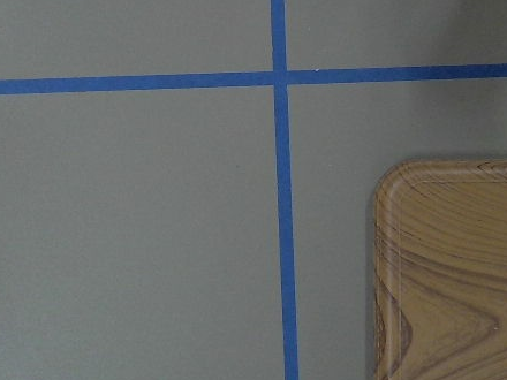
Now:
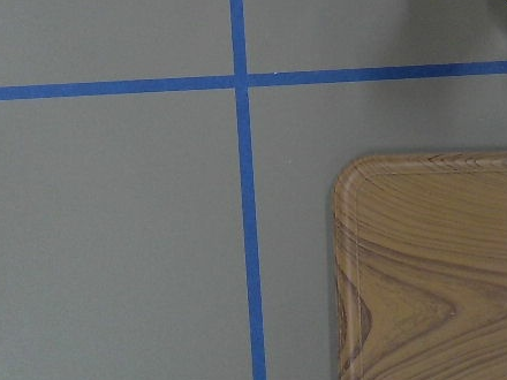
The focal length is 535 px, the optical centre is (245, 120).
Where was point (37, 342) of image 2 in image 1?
[59, 350]
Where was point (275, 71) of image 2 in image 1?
[317, 68]
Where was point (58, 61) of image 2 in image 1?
[83, 52]
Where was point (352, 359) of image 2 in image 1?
[389, 374]
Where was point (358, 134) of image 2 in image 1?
[403, 137]
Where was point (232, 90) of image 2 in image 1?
[270, 87]
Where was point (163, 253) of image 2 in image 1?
[193, 260]
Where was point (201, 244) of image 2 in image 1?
[233, 251]
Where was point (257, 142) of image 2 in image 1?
[295, 144]
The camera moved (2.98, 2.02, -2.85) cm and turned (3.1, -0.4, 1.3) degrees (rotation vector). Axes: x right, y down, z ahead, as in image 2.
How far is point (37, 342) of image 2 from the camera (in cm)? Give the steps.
In image 1: (59, 350)
Lens distortion: small
Corrected for the turn = (59, 350) rotated by (-3.1, 0.4, -1.3) degrees = (64, 389)
Parallax in y = 389 − 342 = 47 px
Pixels from centre = 389 − 120 = 269 px
Depth = (focal length × move down − pixels from centre × move ahead) / parallax = (535 × 2.02 − 269 × (-2.85)) / 47 = (1080.7 − (-766.65)) / 47 = 1847.35 / 47 = 39.3 cm
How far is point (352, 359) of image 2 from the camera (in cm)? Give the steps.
In image 1: (389, 374)
Lens distortion: small
Corrected for the turn = (389, 374) rotated by (-3.1, 0.4, -1.3) degrees = (403, 407)
Parallax in x = 403 − 352 = 51 px
Pixels from centre = 403 − 245 = 158 px
Depth = (focal length × move right − pixels from centre × move ahead) / parallax = (535 × 2.98 − 158 × (-2.85)) / 51 = (1594.3 − (-450.3)) / 51 = 2044.6 / 51 = 40.1 cm
